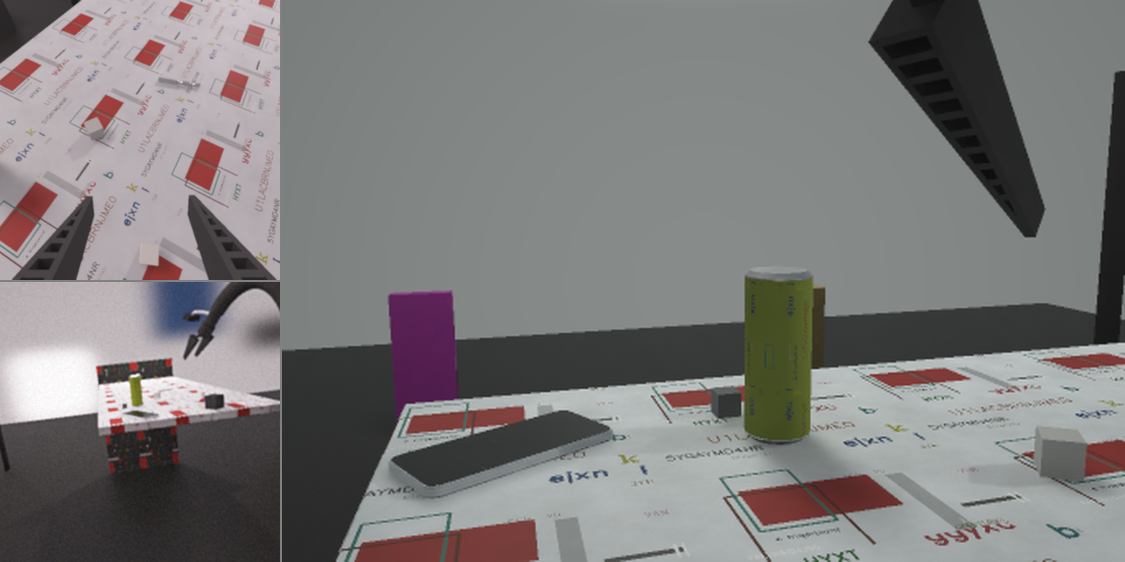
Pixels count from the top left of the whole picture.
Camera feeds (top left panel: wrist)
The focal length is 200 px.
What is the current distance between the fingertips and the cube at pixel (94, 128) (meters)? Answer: 0.237
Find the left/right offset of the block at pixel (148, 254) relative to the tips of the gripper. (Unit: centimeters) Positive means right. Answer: 1.4
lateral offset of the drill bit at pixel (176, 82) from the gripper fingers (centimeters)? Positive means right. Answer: 8.4
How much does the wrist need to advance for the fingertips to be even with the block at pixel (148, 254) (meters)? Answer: 0.089
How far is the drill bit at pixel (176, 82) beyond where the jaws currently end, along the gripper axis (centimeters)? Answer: 34.3
